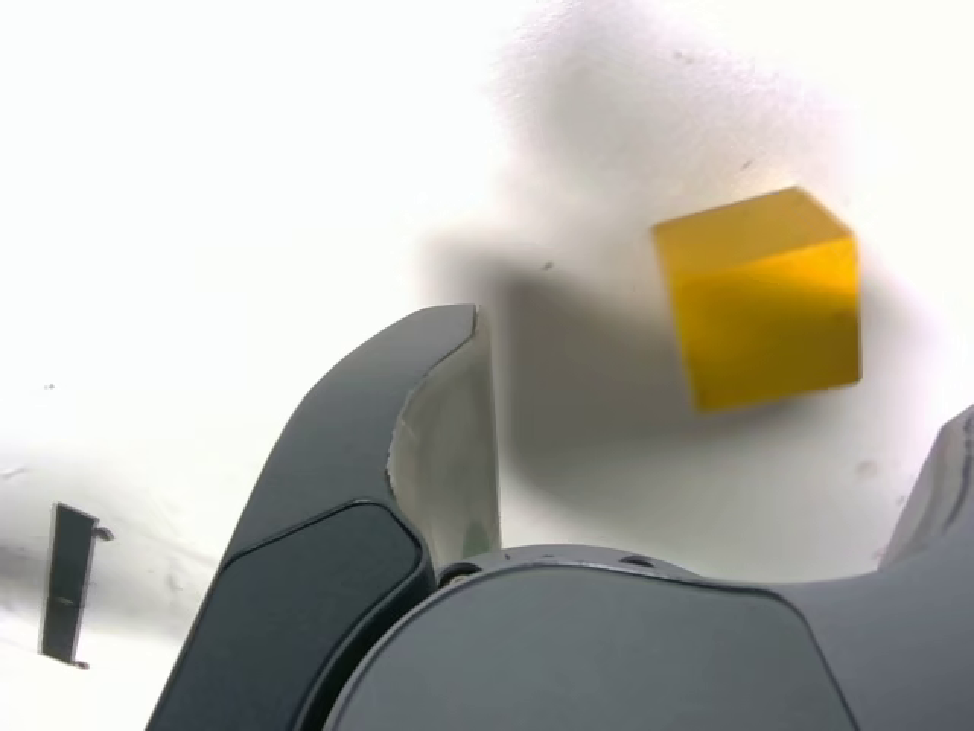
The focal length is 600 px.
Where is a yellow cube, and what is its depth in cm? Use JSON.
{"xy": [758, 270], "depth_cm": 13.4}
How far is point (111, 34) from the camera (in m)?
0.164
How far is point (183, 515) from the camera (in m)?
0.269
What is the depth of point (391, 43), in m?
0.156
